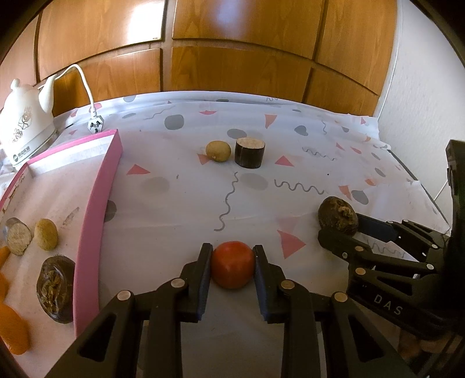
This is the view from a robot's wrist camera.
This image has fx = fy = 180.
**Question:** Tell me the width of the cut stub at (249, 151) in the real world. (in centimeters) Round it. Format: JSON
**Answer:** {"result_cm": 3}

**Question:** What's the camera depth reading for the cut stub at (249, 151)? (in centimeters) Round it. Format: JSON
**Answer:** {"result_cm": 19}

